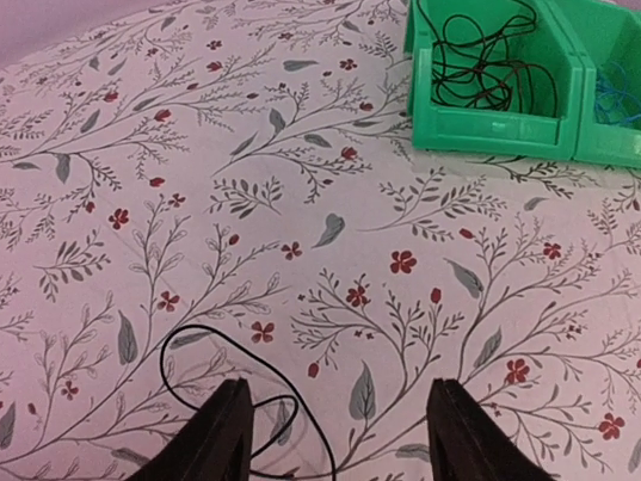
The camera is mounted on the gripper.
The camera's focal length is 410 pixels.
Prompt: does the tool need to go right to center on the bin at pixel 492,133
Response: Yes

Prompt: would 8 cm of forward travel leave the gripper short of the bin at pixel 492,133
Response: Yes

